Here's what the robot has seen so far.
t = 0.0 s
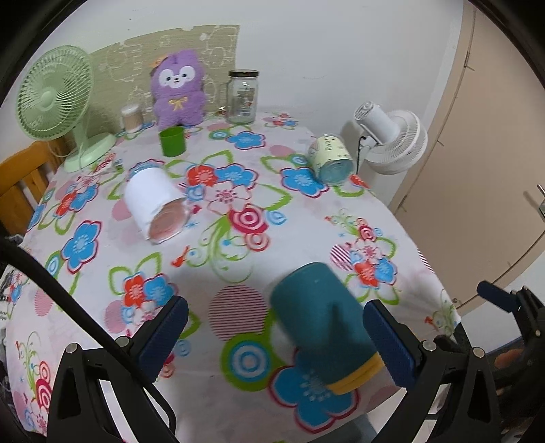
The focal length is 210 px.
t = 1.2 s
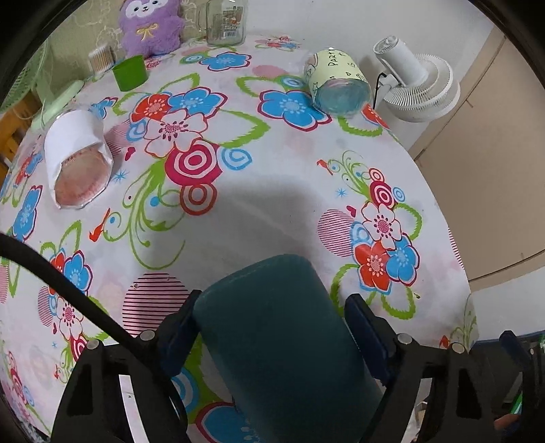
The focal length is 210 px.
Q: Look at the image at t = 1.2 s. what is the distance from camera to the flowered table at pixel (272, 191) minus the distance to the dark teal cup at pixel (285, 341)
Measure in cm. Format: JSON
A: {"answer_cm": 7.7}
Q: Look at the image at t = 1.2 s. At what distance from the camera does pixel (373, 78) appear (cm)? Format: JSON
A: {"answer_cm": 54.1}
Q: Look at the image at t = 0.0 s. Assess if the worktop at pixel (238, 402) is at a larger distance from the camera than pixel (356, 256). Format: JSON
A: {"answer": false}
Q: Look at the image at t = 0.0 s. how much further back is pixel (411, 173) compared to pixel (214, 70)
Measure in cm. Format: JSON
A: {"answer_cm": 59.9}
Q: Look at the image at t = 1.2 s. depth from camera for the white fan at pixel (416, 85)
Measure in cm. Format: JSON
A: {"answer_cm": 37.3}
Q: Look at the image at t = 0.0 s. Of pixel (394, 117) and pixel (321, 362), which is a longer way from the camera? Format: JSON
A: {"answer": "pixel (394, 117)"}
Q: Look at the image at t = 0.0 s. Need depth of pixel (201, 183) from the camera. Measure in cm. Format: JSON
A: {"answer_cm": 30.5}
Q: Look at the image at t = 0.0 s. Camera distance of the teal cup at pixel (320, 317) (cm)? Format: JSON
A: {"answer_cm": 14.8}
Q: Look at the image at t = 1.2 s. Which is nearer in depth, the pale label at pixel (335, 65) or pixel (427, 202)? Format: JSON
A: {"answer": "pale label at pixel (335, 65)"}
